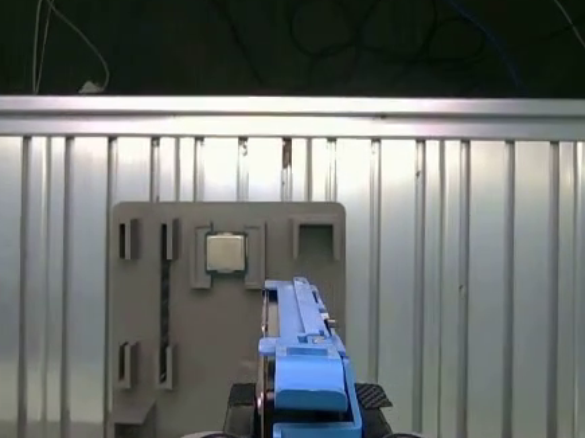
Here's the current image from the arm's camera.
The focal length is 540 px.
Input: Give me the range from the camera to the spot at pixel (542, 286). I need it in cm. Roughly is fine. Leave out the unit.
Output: 49
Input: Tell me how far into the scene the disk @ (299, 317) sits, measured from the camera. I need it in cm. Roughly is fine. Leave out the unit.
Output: 19
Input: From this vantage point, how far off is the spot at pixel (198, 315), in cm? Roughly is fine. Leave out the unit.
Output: 47
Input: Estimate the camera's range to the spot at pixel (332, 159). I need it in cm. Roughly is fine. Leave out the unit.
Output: 49
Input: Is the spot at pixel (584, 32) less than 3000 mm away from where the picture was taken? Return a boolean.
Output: True
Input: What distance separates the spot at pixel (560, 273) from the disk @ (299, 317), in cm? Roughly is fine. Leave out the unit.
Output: 38
